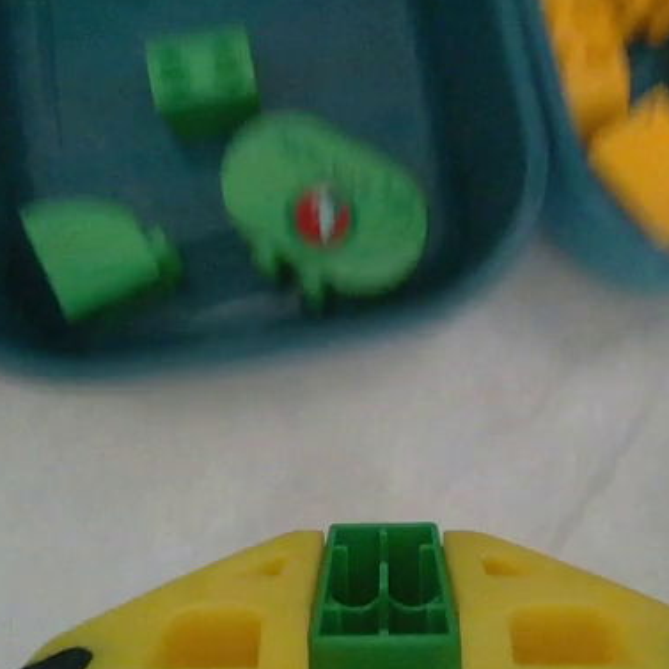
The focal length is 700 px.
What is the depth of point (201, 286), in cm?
22.7
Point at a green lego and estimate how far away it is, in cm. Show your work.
Location: (382, 625)
Edges: (311, 627), (456, 627)
Size in the image = 456 - 311 = 145 px
True size ≈ 1.4 cm
Depth = focal length × true size / size in the image = 700 × 1.4 / 145 = 6.8 cm
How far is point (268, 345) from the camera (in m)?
0.164
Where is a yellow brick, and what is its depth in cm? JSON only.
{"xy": [655, 158], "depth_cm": 21.5}
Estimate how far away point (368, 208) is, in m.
0.204
